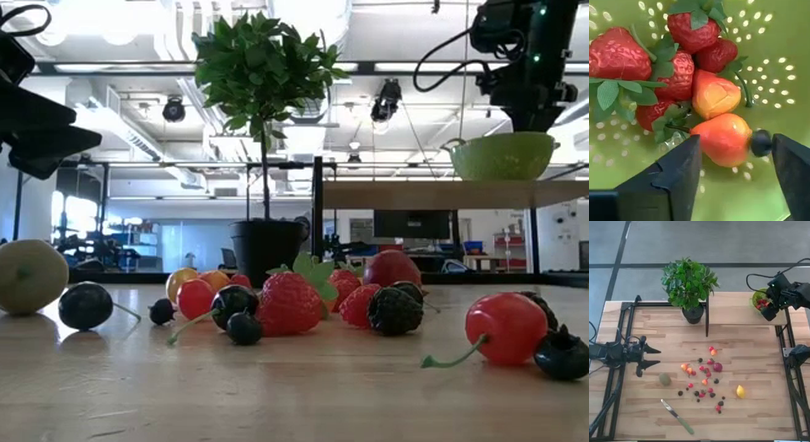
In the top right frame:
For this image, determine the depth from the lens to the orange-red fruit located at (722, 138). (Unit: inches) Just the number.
4.7
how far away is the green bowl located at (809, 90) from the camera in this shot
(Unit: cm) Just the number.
12.6
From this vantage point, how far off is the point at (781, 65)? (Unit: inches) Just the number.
5.6
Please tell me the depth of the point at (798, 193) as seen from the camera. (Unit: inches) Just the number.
3.0
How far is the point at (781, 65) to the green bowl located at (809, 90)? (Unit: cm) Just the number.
2.6
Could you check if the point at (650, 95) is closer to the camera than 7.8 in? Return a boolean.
true
